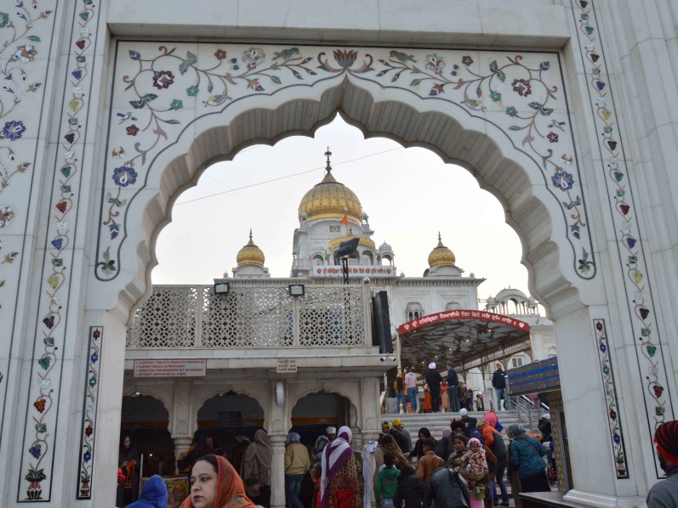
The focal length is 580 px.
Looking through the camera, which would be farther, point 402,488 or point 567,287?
point 402,488

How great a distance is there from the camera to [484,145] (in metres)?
4.18

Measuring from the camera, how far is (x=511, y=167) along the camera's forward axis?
4111 mm

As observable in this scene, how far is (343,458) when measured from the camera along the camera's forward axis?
5.00 m

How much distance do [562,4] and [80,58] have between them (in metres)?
3.45

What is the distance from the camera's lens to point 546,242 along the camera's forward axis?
398 cm

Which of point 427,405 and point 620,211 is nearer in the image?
point 620,211

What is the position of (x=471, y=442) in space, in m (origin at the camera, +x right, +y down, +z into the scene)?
(1.07, 1.52, 4.71)

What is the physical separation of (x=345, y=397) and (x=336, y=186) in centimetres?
2597

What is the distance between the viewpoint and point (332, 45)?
163 inches

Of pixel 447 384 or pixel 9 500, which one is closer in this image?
pixel 9 500

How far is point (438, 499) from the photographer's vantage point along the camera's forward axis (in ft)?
13.2

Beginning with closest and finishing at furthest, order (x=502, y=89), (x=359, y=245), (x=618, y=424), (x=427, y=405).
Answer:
(x=618, y=424) < (x=502, y=89) < (x=427, y=405) < (x=359, y=245)

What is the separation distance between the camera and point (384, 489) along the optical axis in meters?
5.34

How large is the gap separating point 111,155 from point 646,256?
353 cm

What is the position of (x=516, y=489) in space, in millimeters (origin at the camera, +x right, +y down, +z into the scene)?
(1809, 2405, 5961)

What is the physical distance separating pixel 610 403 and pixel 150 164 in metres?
3.25

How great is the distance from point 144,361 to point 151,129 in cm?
540

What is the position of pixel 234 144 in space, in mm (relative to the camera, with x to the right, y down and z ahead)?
(-782, -816, 4323)

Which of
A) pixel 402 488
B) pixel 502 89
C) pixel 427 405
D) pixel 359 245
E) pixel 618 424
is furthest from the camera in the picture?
pixel 359 245

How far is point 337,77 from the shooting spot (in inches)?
161

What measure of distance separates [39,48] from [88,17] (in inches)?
16.0

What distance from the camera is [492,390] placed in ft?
90.9
